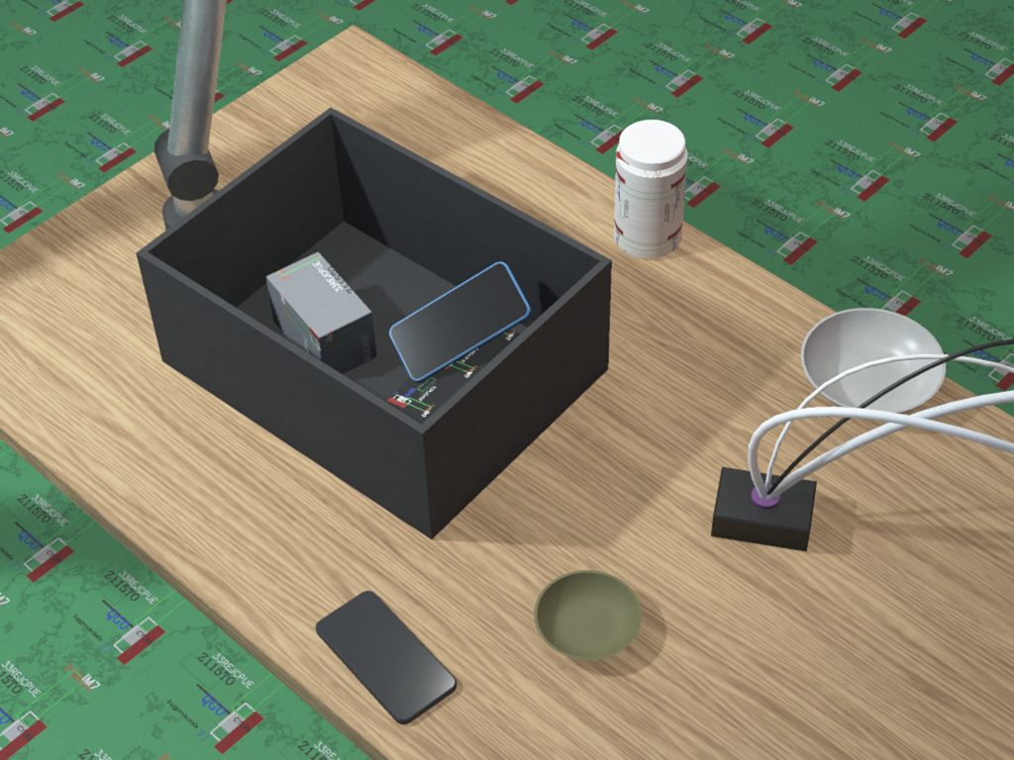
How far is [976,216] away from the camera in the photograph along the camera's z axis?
3.181m

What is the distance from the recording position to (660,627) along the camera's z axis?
178.6 centimetres

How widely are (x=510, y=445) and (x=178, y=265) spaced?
41.1cm

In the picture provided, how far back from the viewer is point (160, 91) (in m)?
3.455

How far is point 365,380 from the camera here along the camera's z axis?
2007 millimetres

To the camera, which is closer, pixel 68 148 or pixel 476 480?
pixel 476 480

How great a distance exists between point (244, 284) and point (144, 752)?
78.4 centimetres

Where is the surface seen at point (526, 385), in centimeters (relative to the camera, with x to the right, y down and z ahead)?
(2.0, 0.6, 186.7)

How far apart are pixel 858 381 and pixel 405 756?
2.172 feet

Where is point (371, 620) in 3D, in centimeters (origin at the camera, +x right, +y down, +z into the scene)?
(-13.3, 23.8, 178.9)

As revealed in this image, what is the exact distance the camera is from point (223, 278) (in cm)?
203.9

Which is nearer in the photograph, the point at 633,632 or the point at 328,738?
the point at 633,632

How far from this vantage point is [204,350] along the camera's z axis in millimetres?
1945

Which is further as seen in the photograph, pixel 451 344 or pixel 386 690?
pixel 451 344

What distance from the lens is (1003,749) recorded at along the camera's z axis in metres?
1.689

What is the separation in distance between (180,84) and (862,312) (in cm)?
79.7

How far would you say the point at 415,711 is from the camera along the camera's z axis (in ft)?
5.643

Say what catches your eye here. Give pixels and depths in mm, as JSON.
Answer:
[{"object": "phone", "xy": [386, 657], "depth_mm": 1760}, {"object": "bowl", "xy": [866, 343], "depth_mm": 2021}]
